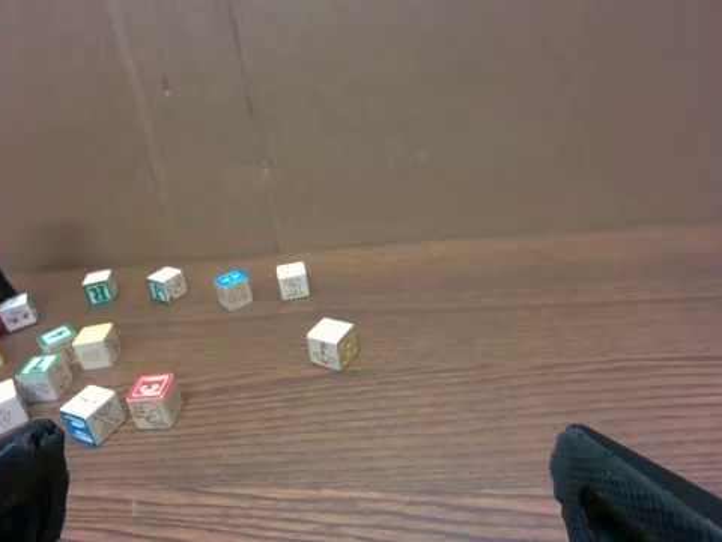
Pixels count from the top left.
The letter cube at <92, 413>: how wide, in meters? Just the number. 0.042
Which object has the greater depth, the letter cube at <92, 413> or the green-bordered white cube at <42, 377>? green-bordered white cube
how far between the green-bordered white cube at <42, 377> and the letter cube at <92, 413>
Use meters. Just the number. 0.091
